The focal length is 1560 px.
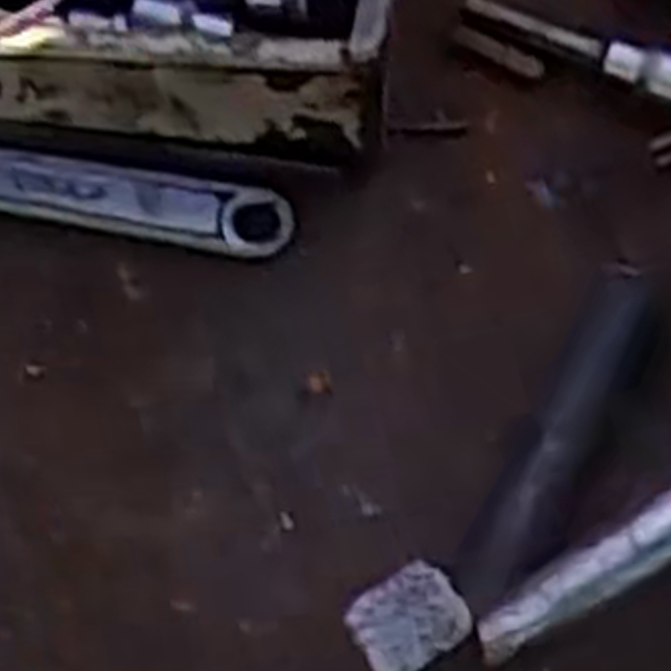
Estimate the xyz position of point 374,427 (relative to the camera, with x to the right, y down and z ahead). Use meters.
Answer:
(0.015, 0.035, 0.584)

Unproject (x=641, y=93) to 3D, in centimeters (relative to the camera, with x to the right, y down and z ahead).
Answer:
(11.7, -9.2, 59.8)

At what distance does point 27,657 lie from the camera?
0.569 meters

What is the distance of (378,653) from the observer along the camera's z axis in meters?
0.347

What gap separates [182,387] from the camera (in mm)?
587

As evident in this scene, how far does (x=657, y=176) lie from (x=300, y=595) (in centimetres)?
21.3

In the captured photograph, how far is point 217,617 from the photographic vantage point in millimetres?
567

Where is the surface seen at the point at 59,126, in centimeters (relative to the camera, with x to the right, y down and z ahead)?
(-10.4, -7.8, 59.9)

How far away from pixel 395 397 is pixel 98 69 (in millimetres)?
159

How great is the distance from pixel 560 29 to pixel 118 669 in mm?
302

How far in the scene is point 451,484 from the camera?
1.883ft

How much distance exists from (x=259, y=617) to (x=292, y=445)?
2.55 inches

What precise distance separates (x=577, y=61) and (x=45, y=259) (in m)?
0.222

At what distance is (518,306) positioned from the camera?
59.6 cm

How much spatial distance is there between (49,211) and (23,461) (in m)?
0.097

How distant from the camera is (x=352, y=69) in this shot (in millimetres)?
539

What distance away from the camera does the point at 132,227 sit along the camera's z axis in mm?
602

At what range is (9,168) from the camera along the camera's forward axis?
1.986 feet
